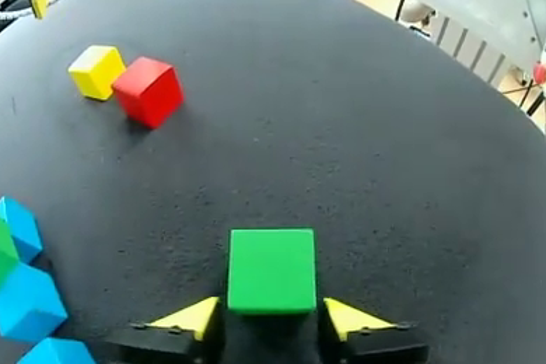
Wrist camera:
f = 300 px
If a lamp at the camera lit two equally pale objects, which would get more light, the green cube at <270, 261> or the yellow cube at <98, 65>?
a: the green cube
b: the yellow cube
a
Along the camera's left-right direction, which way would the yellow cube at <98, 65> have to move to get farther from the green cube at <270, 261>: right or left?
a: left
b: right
a
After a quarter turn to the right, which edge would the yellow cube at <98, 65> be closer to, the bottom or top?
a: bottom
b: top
b
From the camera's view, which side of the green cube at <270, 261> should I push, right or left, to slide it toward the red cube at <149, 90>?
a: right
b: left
a
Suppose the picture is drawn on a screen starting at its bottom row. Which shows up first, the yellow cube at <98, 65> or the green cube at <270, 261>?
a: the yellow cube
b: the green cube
b
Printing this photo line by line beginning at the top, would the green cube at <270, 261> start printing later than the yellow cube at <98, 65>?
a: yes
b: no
a
